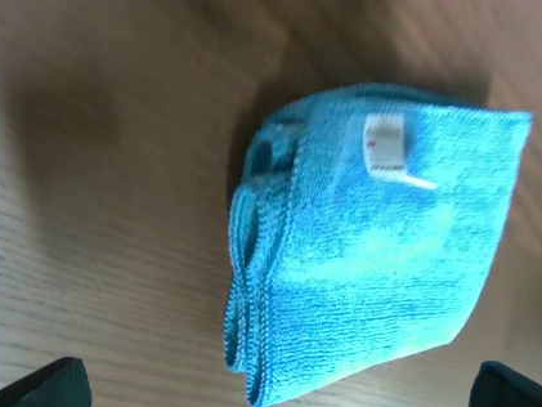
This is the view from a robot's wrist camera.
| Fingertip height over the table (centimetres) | 9.1 |
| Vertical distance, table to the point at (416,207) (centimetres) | 4.7 |
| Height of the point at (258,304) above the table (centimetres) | 3.5 |
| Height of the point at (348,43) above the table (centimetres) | 0.0 |
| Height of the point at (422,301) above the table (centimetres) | 4.4 |
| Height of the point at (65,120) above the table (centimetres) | 0.0 |
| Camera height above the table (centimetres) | 15.6 |
